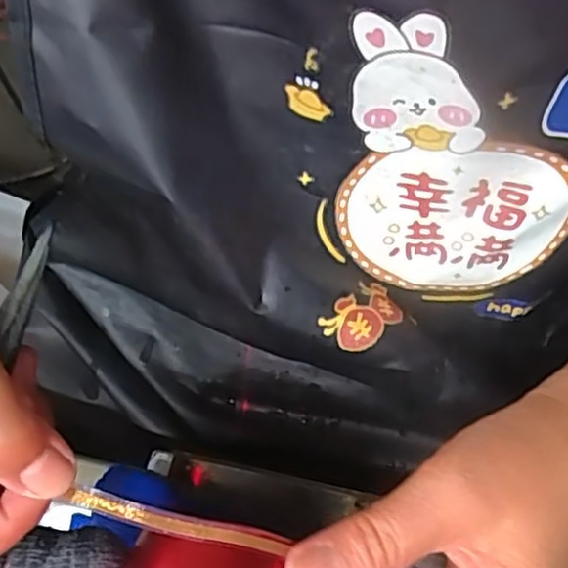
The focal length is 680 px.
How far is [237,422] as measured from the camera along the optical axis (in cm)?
36.1

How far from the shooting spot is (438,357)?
0.28 m

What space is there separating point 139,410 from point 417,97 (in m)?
0.23

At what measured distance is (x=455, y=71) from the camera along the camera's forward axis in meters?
0.20

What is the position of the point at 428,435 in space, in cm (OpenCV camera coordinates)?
(7.5, 8.0, 34.3)

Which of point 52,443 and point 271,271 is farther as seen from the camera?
point 271,271

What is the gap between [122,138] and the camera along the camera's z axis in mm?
226

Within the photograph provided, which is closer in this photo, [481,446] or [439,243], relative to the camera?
[481,446]

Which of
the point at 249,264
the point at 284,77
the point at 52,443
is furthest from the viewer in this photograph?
the point at 249,264

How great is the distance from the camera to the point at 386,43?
20.4 centimetres

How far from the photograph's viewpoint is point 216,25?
0.715 ft

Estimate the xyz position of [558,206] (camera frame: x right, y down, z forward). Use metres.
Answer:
(0.097, -0.025, 0.244)

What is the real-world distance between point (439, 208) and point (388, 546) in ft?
0.41

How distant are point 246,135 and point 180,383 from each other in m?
0.17

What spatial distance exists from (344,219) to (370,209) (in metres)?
0.01

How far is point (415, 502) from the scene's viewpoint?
193mm

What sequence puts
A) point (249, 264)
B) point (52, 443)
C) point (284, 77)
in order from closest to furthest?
point (52, 443) < point (284, 77) < point (249, 264)

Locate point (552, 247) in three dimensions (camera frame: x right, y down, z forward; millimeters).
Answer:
(104, -12, 266)

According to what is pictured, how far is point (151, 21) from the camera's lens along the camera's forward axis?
0.21 m

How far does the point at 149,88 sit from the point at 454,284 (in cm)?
14.0

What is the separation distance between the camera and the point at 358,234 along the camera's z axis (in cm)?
27.1

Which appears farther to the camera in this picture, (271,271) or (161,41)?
(271,271)

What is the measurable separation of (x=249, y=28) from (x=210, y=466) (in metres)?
0.17
